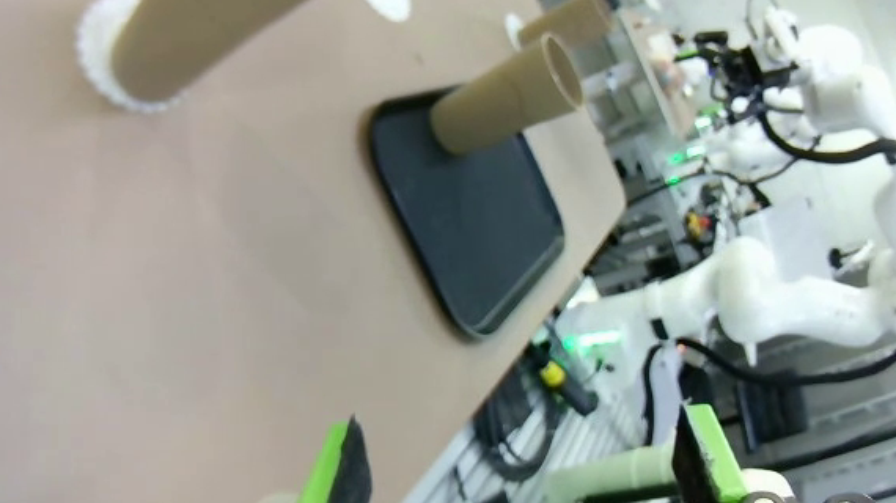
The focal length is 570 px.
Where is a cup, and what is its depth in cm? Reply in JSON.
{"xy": [533, 88], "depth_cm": 55.3}
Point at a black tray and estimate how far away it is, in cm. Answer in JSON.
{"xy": [478, 214], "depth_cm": 66.0}
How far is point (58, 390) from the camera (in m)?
0.243
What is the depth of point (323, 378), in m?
0.403
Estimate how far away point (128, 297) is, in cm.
29.8
